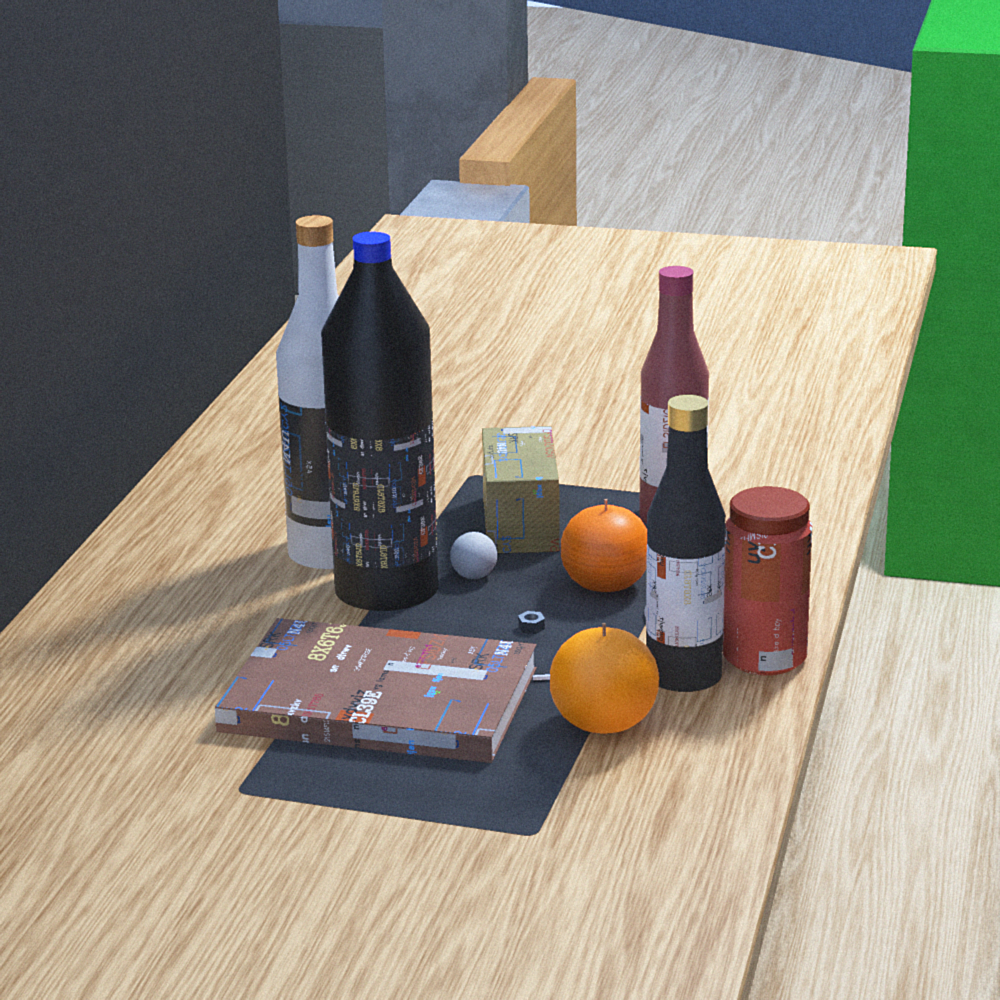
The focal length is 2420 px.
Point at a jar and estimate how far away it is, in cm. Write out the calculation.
Position in the image: (767, 580)
Edge pixels: (763, 674), (770, 486)
Size in pixels = √((770 − 763)² + (674 − 486)²) = 188 px
Physical size ≈ 14.7 cm
Distance from the camera = focal length × physical size ÷ size in pixels = 2420 × 14.7 ÷ 188 = 189.2 cm
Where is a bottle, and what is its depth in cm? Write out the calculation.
Position in the image: (686, 557)
Edge pixels: (684, 691), (688, 395)
Size in pixels = √((688 − 684)² + (691 − 395)²) = 296 px
Physical size ≈ 23.6 cm
Distance from the camera = focal length × physical size ÷ size in pixels = 2420 × 23.6 ÷ 296 = 192.9 cm
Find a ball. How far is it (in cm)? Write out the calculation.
Position in the image: (473, 555)
Edge pixels: (457, 539), (490, 571)
Size in pixels = √((490 − 457)² + (571 − 539)²) = 46 px
Physical size ≈ 3.9 cm
Distance from the camera = focal length × physical size ÷ size in pixels = 2420 × 3.9 ÷ 46 = 205.2 cm
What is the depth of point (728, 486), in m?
2.223
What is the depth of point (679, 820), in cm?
171.2
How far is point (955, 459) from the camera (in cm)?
327.4
